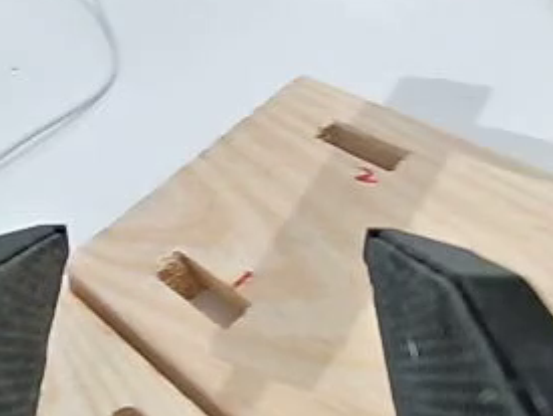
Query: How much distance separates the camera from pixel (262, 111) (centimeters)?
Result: Roughly 26.0 cm.
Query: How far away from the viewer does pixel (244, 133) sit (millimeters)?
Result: Roughly 251 mm.
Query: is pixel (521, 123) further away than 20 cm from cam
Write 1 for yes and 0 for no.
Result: 1
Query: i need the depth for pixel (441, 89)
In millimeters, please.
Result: Roughly 300 mm.
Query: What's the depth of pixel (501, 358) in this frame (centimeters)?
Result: Roughly 6.4 cm.
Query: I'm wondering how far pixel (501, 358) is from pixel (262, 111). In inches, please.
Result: Roughly 8.1 in.
